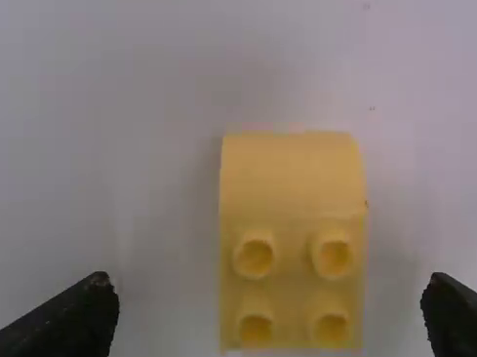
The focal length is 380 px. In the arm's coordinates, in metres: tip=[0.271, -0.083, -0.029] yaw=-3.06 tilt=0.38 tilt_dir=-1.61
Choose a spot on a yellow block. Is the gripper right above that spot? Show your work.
Yellow block: pixel (292, 241)
Where the gripper would land: (267, 294)
Gap right in the image ≈ 0.004 m
Gap up in the image ≈ 0.020 m
Image right, in the arm's axes = (cos(yaw), sin(yaw)) = (cos(-3.06), sin(-3.06)) = (-0.997, -0.082)
Image up, in the arm's axes = (-sin(yaw), cos(yaw)) = (0.082, -0.997)
Move = gap right × image right + gap up × image up = 0.004 × (-0.997, -0.082) + 0.020 × (0.082, -0.997) = (-0.002, -0.020) m
Goal = tip + move = (0.271, -0.083) + (-0.002, -0.020) = (0.269, -0.103) m
Distance to move = √((-0.002)² + (-0.020)²) = 0.02010 m
Lined up (within 0.02 m)? 0.02010 ≥ 0.02, so no
